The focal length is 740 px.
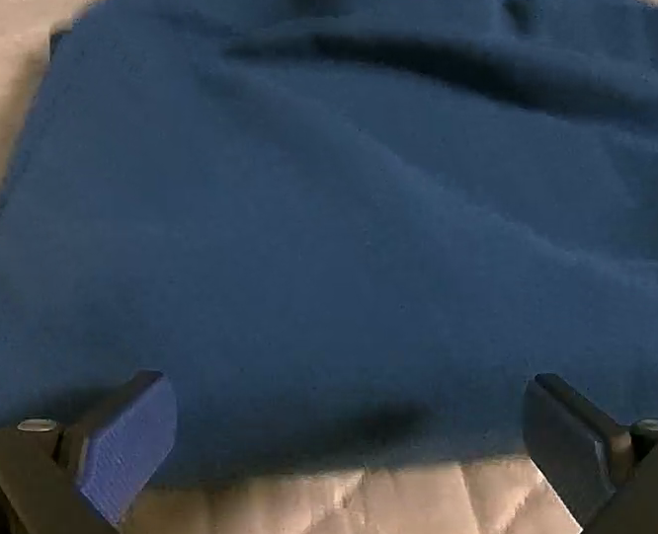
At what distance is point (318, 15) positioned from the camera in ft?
1.133

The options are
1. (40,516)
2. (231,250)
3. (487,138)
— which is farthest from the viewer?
(487,138)

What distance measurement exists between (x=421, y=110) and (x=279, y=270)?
4.92 inches

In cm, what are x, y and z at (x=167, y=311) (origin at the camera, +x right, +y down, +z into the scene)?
(-4.4, 1.2, 19.6)

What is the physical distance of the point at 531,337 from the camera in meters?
0.207

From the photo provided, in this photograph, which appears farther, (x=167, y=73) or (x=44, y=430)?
(x=167, y=73)

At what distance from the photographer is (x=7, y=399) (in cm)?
15.8

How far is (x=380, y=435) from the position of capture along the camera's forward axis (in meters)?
0.191

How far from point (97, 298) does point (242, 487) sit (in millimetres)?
66

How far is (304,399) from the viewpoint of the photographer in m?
0.187

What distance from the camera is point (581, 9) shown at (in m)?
0.391

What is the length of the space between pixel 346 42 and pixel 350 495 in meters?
0.211

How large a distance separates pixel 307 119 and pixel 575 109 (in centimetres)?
12.9

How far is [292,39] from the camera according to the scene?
1.091 feet

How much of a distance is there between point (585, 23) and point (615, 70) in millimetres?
73

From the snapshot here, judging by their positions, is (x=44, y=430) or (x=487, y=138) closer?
(x=44, y=430)

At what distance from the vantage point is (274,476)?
204mm

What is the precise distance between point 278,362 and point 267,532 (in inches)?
1.88

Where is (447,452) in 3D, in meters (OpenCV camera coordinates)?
(0.032, 0.052, 0.198)

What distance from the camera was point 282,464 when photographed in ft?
0.619

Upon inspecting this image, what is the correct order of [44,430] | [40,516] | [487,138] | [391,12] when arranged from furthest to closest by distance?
[391,12]
[487,138]
[44,430]
[40,516]

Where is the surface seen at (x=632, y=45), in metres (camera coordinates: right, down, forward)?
(0.178, -0.128, 0.391)
